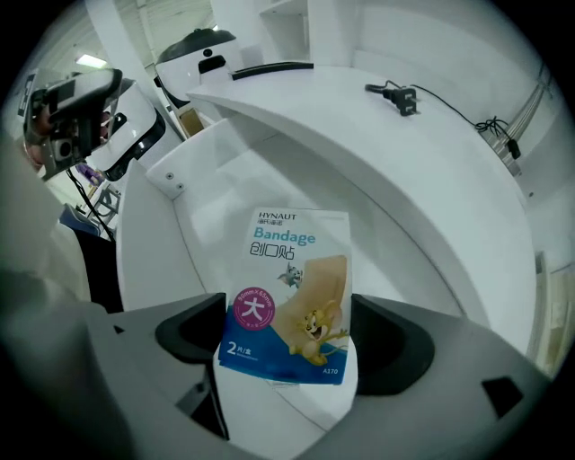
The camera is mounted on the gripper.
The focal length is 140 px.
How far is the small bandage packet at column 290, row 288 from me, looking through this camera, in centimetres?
7.9 cm

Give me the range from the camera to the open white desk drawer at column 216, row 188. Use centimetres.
24.8 cm

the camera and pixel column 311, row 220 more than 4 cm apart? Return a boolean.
true

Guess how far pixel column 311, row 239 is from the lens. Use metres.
0.093 m

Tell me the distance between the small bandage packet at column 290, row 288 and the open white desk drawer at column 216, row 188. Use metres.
0.249 m

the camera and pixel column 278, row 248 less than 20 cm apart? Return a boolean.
true

